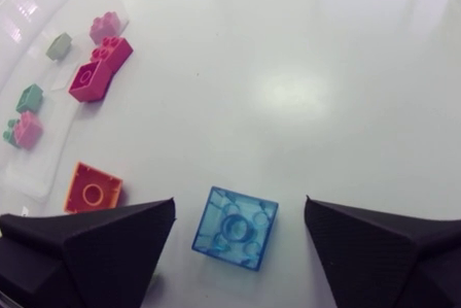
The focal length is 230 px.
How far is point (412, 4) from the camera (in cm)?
17.0
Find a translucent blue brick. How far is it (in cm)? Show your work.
Position in the image: (236, 229)
Endpoints: (201, 215), (268, 238)
Size in the image = sqrt((268 - 201)**2 + (238 - 215)**2) = 71 px
Real size ~ 3.1 cm
Depth = focal length * real size / size in the image = 230 * 3.1 / 71 = 10.0 cm
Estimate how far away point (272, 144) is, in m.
0.134
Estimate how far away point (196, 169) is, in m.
0.137
